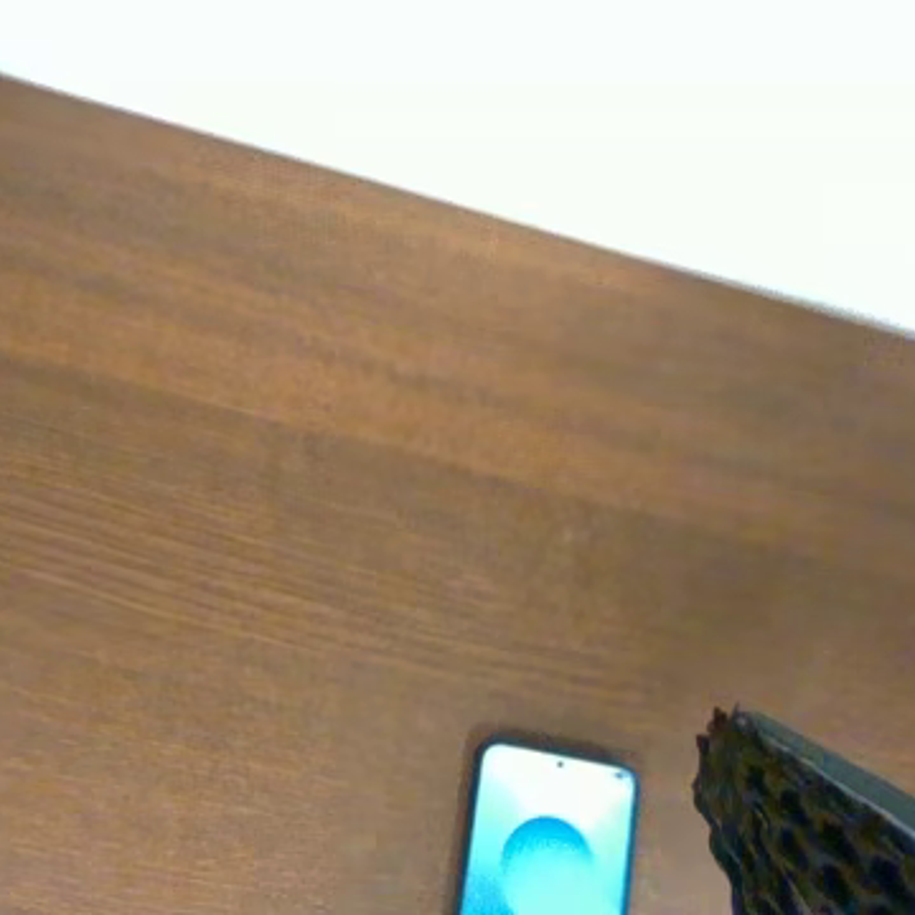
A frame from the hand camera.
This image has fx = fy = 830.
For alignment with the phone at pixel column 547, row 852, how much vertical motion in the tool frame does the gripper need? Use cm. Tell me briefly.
Estimate: 24.5 cm down.

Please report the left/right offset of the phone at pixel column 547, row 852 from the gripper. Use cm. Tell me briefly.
Roughly 9.4 cm to the right.

